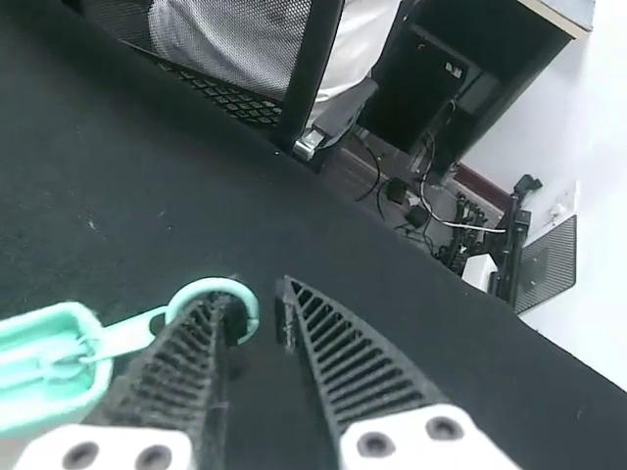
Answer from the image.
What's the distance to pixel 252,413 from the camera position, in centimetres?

31.4

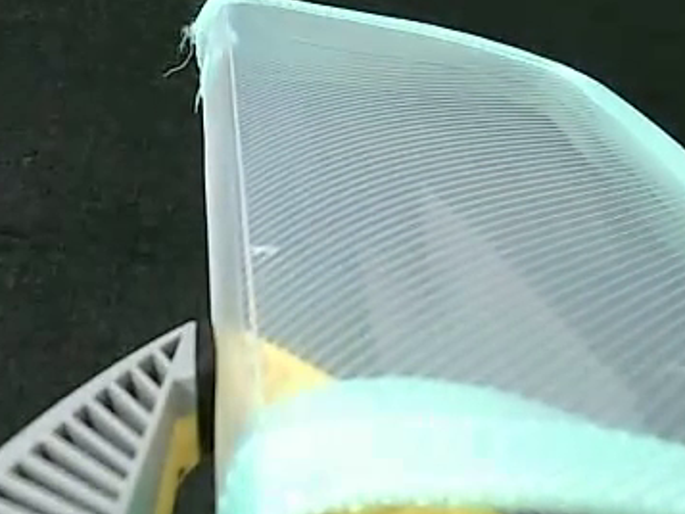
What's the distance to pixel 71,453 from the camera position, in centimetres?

10.0

